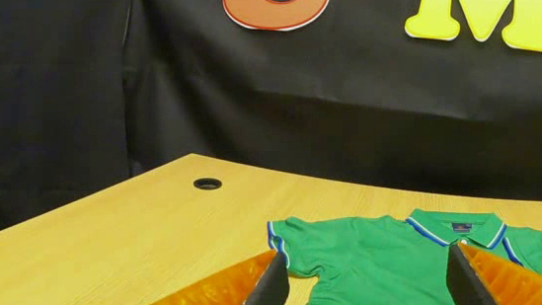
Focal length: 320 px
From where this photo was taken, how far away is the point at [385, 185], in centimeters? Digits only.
61.6

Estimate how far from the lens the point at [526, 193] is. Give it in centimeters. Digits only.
47.3

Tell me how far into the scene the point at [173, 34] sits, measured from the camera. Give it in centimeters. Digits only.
71.6

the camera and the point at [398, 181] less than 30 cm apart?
no

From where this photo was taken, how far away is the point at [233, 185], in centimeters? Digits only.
59.8

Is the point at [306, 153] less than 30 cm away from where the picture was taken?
no

